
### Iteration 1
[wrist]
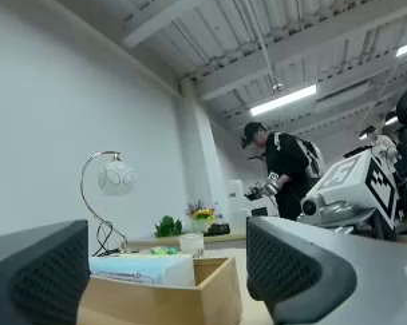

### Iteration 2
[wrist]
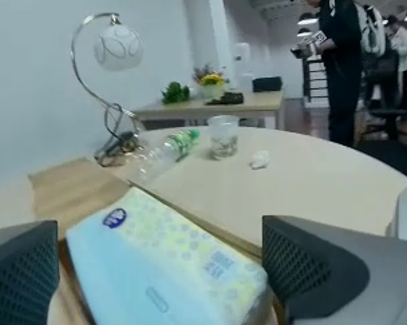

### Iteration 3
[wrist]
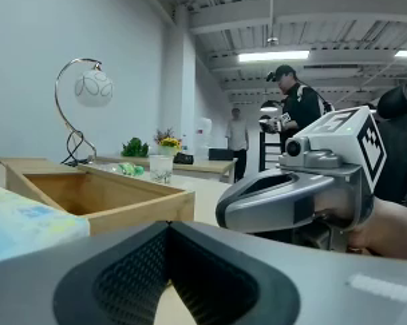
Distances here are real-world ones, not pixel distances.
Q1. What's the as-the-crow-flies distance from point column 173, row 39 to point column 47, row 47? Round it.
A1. 6 feet

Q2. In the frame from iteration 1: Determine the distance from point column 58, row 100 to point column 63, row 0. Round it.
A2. 3 feet

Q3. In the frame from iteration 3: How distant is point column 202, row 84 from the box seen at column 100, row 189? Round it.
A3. 13 feet

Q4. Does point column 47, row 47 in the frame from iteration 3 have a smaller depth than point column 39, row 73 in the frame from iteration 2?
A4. No

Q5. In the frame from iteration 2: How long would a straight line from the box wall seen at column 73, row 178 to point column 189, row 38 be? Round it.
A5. 7 feet

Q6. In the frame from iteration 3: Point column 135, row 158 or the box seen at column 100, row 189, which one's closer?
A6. The box seen at column 100, row 189

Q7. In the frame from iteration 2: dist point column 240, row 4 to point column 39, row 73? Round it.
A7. 13 feet

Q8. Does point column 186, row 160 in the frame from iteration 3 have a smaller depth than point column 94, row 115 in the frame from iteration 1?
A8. Yes

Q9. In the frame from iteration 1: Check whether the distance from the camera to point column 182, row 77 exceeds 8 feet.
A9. Yes

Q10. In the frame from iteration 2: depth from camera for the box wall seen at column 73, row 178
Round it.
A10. 1 foot

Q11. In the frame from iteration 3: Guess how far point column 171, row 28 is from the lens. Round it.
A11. 8 feet

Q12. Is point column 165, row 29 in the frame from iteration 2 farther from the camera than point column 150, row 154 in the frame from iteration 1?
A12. No

